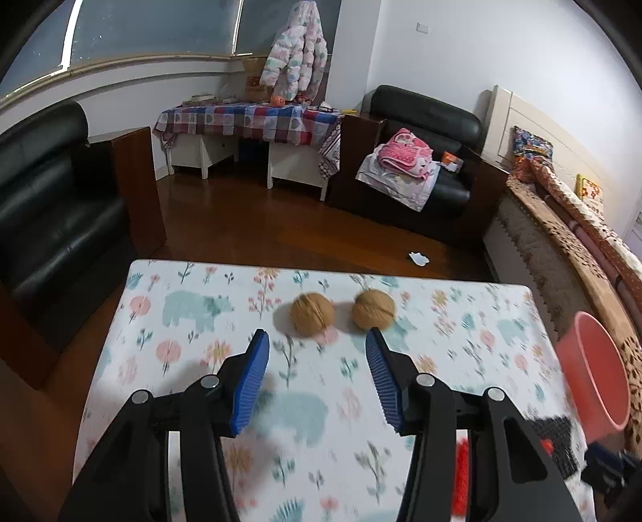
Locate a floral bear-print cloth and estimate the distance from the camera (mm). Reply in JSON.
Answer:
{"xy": [193, 309], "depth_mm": 196}

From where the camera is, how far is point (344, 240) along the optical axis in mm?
1179

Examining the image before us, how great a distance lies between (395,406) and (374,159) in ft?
4.002

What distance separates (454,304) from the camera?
0.244 metres

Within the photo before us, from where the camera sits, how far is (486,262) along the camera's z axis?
115.2 cm

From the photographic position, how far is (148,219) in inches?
31.35

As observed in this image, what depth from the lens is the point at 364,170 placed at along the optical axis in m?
1.136

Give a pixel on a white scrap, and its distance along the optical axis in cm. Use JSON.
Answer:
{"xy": [418, 258], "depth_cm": 113.6}

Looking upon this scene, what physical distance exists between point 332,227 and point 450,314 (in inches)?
41.58

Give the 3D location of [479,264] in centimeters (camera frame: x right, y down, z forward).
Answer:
(90.1, -4.3, 117.9)

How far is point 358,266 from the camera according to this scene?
1056 mm

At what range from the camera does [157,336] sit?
0.171 m

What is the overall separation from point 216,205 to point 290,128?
1.962 ft

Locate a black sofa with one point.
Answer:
[48, 209]

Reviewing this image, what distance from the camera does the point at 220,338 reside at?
18.4cm

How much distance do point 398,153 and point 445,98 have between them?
899 mm

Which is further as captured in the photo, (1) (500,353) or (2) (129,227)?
(2) (129,227)

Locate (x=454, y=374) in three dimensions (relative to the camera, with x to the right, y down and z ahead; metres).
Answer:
(0.122, 0.092, 0.186)

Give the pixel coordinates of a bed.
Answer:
[570, 233]

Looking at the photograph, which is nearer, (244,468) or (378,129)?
(244,468)

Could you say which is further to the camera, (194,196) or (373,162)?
(194,196)
